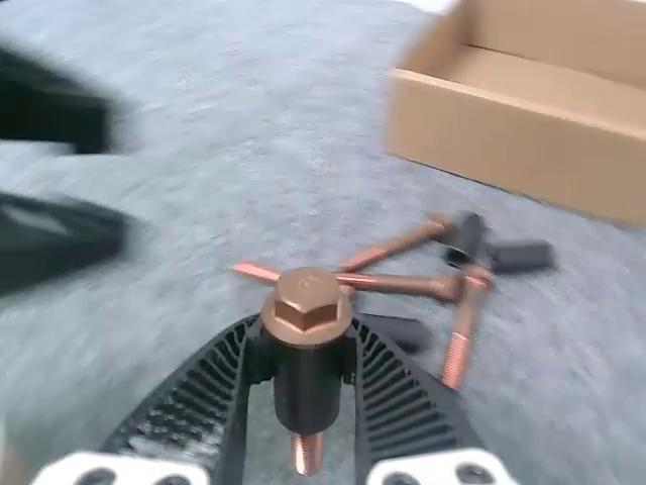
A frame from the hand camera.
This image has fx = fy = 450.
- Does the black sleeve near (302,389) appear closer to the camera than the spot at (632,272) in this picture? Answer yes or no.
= yes
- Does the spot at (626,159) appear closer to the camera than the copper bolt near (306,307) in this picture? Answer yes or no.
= no
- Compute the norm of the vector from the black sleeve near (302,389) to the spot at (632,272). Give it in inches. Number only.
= 9.8
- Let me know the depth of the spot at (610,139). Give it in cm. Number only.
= 25.5
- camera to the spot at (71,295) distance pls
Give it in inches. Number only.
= 10.7
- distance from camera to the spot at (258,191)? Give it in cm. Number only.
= 32.6
